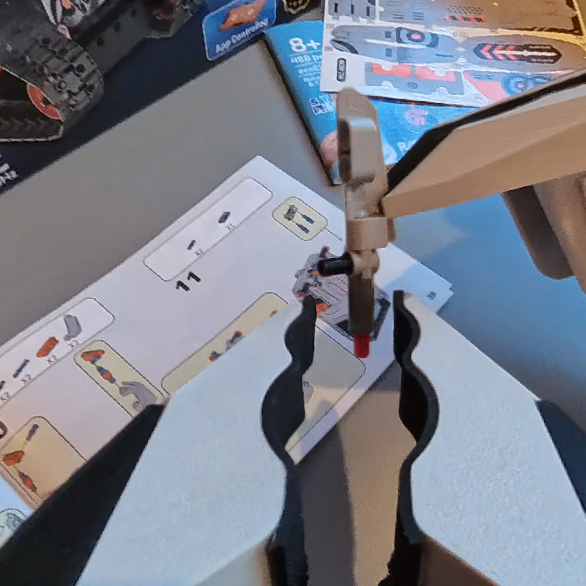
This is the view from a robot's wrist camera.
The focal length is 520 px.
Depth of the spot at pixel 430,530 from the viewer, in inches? Roughly 2.6 in
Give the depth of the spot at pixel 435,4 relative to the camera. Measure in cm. Roughly 35.0 cm
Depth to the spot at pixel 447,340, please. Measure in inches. Roughly 4.3 in
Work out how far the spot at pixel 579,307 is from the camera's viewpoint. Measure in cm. Roughly 23.0 cm
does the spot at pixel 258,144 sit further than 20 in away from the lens No
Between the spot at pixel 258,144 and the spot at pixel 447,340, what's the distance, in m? Roughly 0.211 m
